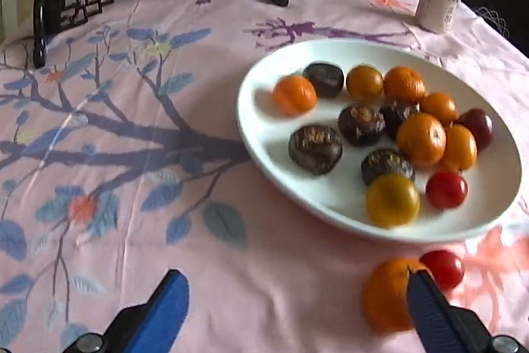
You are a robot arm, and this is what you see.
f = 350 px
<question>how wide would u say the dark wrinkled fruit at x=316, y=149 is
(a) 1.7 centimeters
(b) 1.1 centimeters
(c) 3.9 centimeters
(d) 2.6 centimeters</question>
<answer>c</answer>
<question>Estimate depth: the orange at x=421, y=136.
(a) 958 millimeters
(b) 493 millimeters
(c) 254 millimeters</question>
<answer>c</answer>
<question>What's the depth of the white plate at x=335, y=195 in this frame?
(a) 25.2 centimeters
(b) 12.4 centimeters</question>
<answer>a</answer>
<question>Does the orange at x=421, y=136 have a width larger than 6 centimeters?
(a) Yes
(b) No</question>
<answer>b</answer>
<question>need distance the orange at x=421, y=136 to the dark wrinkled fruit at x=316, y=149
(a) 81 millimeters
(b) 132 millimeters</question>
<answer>a</answer>
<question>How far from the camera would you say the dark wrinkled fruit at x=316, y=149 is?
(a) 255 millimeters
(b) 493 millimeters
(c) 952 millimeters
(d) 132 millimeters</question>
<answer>a</answer>
